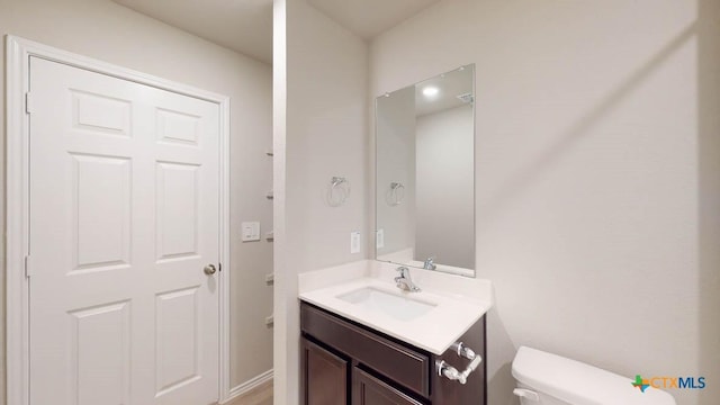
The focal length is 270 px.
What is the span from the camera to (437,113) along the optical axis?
1579 millimetres

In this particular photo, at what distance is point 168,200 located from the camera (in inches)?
68.2

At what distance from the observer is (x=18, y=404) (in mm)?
1252

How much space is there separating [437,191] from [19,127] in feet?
6.81

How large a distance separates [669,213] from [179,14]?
2.54m

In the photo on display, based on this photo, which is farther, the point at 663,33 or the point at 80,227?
the point at 80,227

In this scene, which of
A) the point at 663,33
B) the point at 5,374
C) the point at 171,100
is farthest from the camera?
the point at 171,100

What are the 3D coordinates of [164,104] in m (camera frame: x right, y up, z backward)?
(-1.23, 0.62, -1.72)

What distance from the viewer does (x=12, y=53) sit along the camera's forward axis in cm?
125

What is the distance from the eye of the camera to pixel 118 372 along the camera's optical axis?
5.04 ft

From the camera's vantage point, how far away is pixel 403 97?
1.73 metres

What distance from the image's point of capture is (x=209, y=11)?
1604 mm

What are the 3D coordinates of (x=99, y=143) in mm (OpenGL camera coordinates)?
(-1419, 322, -1486)

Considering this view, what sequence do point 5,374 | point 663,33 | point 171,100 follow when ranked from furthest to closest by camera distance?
1. point 171,100
2. point 5,374
3. point 663,33

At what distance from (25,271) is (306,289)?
131 cm

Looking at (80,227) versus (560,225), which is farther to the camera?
(80,227)

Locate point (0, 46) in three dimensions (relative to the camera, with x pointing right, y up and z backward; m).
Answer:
(-1.62, 0.70, -1.23)

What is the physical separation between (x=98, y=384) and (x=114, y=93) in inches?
62.8

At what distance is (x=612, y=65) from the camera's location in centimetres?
104

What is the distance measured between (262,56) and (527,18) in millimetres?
1766

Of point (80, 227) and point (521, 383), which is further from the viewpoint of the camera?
point (80, 227)

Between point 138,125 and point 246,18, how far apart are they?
91 centimetres

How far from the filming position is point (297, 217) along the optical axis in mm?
1463
